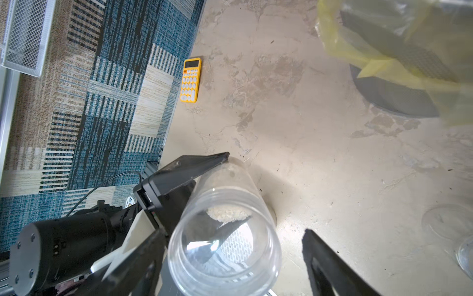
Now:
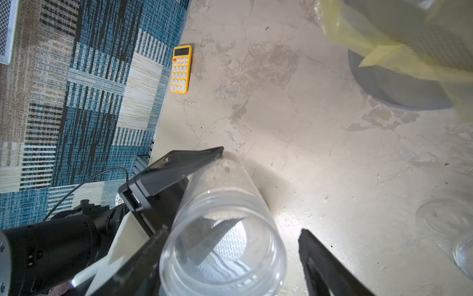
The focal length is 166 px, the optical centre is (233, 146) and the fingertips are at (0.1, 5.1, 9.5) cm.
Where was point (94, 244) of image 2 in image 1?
[109, 239]
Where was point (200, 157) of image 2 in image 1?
[207, 161]
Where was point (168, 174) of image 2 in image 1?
[177, 175]
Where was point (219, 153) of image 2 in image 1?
[225, 158]
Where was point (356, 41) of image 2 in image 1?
[352, 55]
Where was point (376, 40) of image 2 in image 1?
[369, 55]
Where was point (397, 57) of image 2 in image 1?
[390, 69]
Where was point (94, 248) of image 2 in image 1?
[109, 244]
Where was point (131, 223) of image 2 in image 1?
[143, 220]
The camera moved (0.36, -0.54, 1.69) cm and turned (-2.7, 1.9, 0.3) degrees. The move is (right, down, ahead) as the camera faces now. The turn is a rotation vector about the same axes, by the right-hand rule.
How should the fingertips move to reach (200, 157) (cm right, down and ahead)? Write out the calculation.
Match in image 1: (207, 161)
Lens distortion: small
Corrected for the turn = (207, 161) rotated by (2.7, -1.9, -0.3) degrees = (201, 153)
Shift in y = 153 - 157 = -4 px, too small to triangulate
Depth ≈ 16.4 cm
Right of the camera ≈ -3.3 cm
Down from the camera ≈ 0.9 cm
Offset = (right, down, depth) - fingertips = (-3.3, 0.9, 16.4) - (0.1, 5.1, 9.5) = (-3.4, -4.2, 6.9) cm
Between the fingers? no
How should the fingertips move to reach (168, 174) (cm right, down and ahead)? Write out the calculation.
Match in image 1: (177, 175)
Lens distortion: small
Corrected for the turn = (177, 175) rotated by (2.7, -1.9, -0.3) degrees = (171, 168)
Shift in y = 168 - 174 = -6 px, too small to triangulate
Depth ≈ 15.4 cm
Right of the camera ≈ -6.1 cm
Down from the camera ≈ 2.4 cm
Offset = (right, down, depth) - fingertips = (-6.1, 2.4, 15.4) - (0.1, 5.1, 9.5) = (-6.2, -2.7, 5.9) cm
Between the fingers? no
